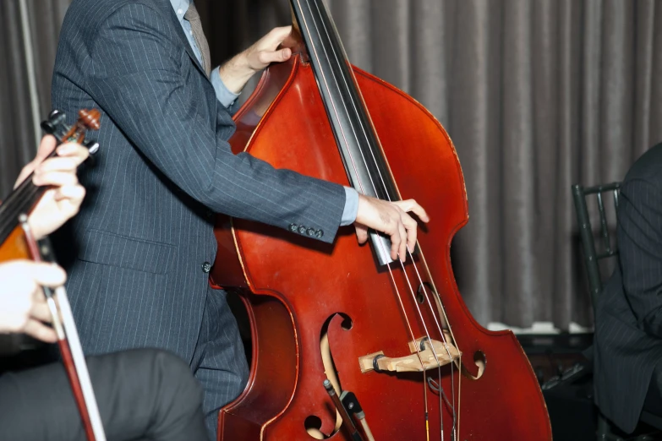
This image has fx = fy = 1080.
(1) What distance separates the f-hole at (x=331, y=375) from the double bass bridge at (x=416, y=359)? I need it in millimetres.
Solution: 146 mm
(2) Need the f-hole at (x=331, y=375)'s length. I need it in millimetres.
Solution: About 202 mm.
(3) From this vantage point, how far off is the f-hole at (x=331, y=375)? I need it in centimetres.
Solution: Somewhere near 172.5 cm.
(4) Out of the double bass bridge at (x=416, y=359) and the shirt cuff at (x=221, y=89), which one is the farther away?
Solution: The shirt cuff, I'd say.
